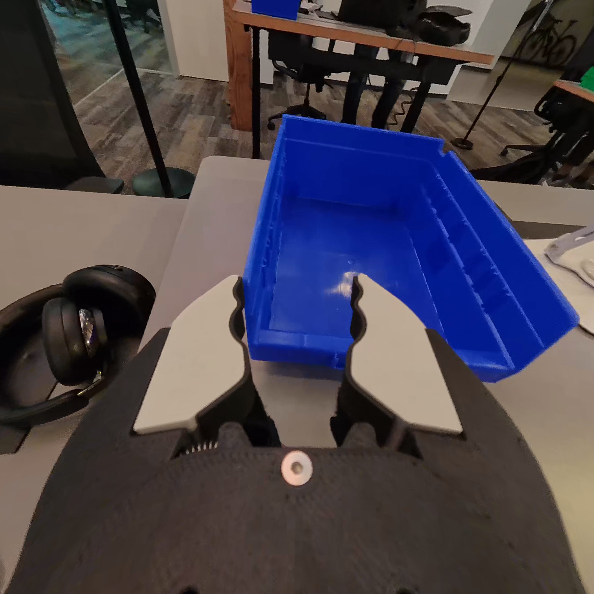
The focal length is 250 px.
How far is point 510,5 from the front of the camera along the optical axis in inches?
190.46

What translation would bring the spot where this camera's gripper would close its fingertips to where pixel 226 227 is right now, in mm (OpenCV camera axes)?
(-94, -80, 184)

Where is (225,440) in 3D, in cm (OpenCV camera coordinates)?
(-1.6, 3.2, 5.6)

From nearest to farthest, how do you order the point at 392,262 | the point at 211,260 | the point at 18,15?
1. the point at 211,260
2. the point at 392,262
3. the point at 18,15

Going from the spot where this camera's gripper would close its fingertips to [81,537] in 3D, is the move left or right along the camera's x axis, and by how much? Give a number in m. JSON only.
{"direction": "left", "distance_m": 0.038}

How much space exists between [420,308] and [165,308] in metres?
0.268

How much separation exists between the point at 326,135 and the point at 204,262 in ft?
0.717

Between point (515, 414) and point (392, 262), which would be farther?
point (392, 262)

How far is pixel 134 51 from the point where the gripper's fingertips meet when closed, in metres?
5.133

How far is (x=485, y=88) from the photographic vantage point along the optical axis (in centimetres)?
468.8

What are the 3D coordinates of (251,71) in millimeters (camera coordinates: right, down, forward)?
(-363, -1796, 1981)

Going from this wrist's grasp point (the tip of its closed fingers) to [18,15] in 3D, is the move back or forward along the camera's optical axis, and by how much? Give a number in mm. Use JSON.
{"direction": "forward", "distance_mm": 350}

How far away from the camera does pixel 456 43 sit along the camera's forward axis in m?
1.262

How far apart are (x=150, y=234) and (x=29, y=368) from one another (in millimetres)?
238

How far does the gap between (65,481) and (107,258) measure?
414 mm

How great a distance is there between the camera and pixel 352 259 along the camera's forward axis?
0.313 m

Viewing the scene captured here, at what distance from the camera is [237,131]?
88.82 inches

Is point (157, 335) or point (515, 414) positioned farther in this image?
point (515, 414)

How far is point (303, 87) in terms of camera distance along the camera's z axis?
3.370m

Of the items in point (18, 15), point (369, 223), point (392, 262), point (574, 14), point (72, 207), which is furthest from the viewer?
point (574, 14)

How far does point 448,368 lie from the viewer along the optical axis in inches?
2.95

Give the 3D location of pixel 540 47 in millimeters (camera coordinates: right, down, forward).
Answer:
(4814, -4917, 4918)

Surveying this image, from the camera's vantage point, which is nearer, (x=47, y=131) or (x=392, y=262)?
(x=392, y=262)

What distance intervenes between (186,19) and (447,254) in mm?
3973

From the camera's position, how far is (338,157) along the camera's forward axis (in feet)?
1.089

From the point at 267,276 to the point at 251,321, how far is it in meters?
0.059

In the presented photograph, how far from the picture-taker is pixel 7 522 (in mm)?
203
